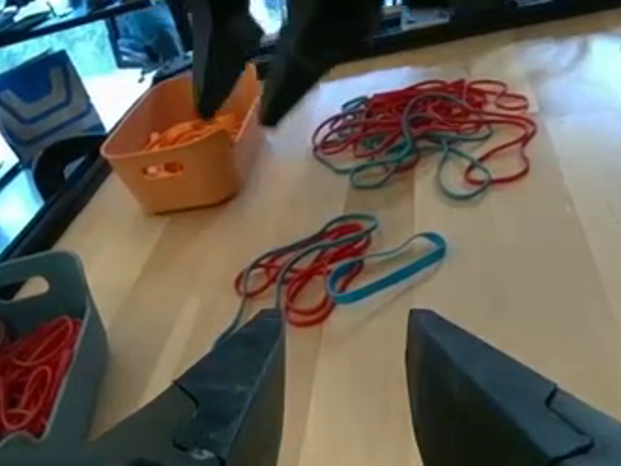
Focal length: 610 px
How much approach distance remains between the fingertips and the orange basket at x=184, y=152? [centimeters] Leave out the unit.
33
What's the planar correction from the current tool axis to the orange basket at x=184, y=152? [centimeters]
9 left / 4 down
